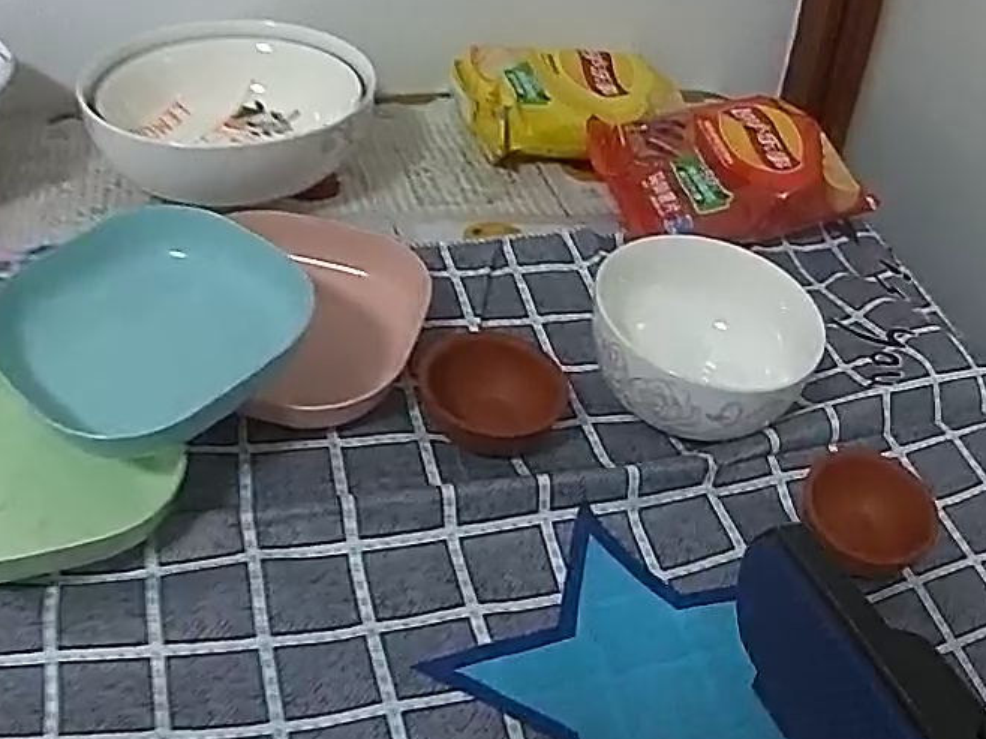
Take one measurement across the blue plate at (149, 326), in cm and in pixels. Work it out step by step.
Actual size ≈ 13.5 cm
Edge pixels: (36, 410), (258, 237)
Apparent size = √((258 - 36)² + (410 - 237)²) = 281 px
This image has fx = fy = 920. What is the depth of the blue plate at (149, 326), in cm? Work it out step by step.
Distance = focal length · actual size / apparent size = 920 · 13.5 / 281 = 44.2 cm
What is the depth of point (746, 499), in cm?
40.7
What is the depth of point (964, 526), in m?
0.386
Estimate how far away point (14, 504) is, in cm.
38.0
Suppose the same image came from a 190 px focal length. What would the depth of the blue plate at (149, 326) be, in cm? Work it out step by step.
Distance = focal length · actual size / apparent size = 190 · 13.5 / 281 = 9.1 cm
